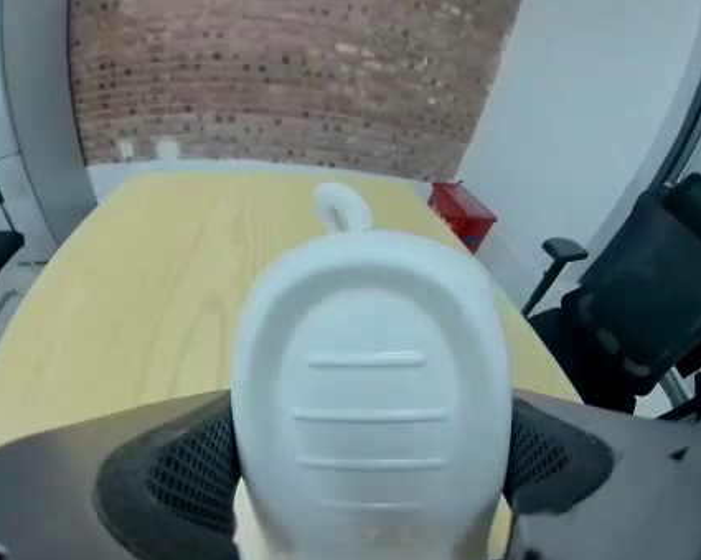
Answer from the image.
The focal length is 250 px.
Which one is more in the foreground, point column 517, row 83 or point column 409, row 310? Answer in JSON.
Answer: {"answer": "point column 409, row 310"}
Let me know the depth of the soap dish at column 370, row 382. (in metres) Answer in JSON.
Answer: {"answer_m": 0.079}
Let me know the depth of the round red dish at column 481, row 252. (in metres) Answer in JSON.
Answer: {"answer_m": null}
